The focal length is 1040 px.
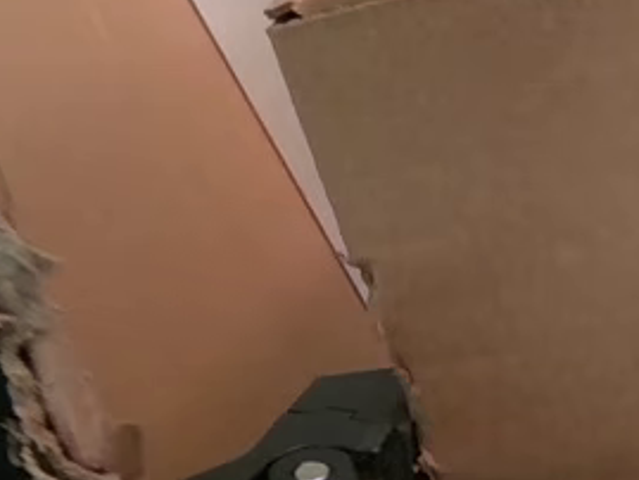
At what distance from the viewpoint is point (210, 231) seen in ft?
0.871

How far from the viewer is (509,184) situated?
4.67 inches

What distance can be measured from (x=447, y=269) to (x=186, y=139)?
160mm

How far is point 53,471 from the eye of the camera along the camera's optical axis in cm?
18.5

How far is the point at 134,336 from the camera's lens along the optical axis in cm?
21.7

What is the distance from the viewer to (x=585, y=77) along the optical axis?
0.111m

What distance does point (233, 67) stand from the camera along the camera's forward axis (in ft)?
1.031

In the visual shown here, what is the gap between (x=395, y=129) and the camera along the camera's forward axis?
0.121 meters

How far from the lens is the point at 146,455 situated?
8.00 inches

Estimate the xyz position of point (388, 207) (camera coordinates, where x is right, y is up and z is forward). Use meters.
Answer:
(0.008, 0.004, 0.125)

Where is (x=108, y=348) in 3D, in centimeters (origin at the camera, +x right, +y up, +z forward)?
(-3.9, -2.1, 20.8)

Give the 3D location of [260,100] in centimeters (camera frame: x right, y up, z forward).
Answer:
(-1.6, 4.0, 31.7)

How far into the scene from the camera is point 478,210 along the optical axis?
4.76 inches
